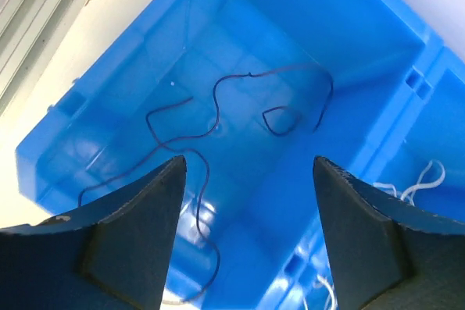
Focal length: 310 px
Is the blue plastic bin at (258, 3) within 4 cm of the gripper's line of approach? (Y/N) Y
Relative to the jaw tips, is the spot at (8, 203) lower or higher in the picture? lower
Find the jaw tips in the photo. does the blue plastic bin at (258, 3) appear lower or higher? higher
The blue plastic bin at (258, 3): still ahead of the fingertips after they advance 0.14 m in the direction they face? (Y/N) Y
